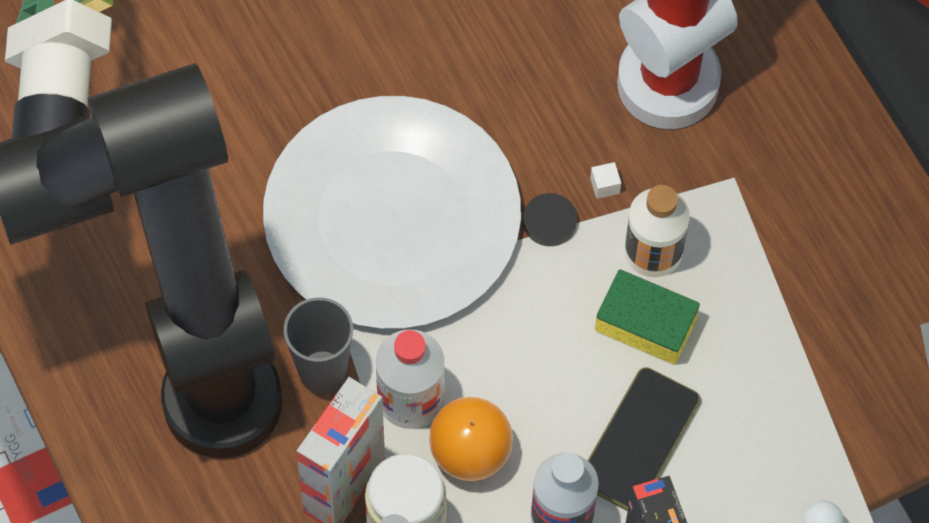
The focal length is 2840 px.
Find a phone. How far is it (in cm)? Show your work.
Pixel: (641, 434)
Opposite edges: (605, 499), (673, 380)
Size in pixels = √((673 - 605)² + (499 - 380)²) = 137 px
Physical size ≈ 14.3 cm
Distance = focal length × physical size / size in pixels = 2840 × 14.3 / 137 = 296.4 cm
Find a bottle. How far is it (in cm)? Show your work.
Pixel: (564, 490)
Opposite edges: (533, 486), (596, 491)
Size in pixels = √((596 - 533)² + (491 - 486)²) = 63 px
Physical size ≈ 6.0 cm
Distance = focal length × physical size / size in pixels = 2840 × 6.0 / 63 = 270.5 cm
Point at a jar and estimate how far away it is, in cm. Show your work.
Pixel: (406, 490)
Opposite edges: (366, 488), (445, 488)
Size in pixels = 445 - 366 = 79 px
Physical size ≈ 7.4 cm
Distance = focal length × physical size / size in pixels = 2840 × 7.4 / 79 = 266.0 cm
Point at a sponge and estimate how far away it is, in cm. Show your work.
Pixel: (647, 316)
Opposite edges: (605, 298), (689, 334)
Size in pixels = √((689 - 605)² + (334 - 298)²) = 91 px
Physical size ≈ 9.1 cm
Distance = focal length × physical size / size in pixels = 2840 × 9.1 / 91 = 284.0 cm
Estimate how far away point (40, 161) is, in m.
2.520
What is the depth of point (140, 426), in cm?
282.8
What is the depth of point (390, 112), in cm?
295.8
